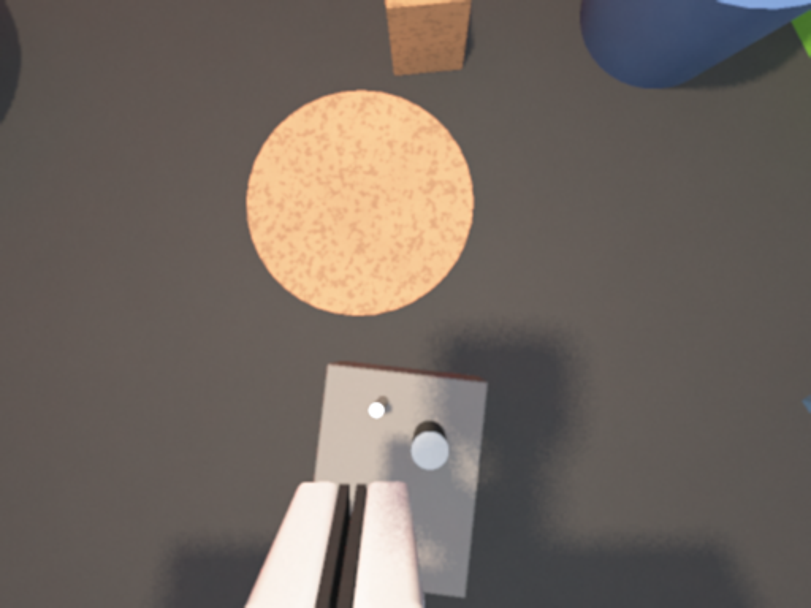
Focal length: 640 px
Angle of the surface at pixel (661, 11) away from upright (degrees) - 8°
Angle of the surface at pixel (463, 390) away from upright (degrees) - 89°
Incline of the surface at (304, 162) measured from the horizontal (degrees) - 0°
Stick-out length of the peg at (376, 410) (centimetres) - 3.0 centimetres
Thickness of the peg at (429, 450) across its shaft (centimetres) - 1.2 centimetres
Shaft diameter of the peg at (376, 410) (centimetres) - 0.4 centimetres
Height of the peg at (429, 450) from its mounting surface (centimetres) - 2.9 centimetres
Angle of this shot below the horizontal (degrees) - 86°
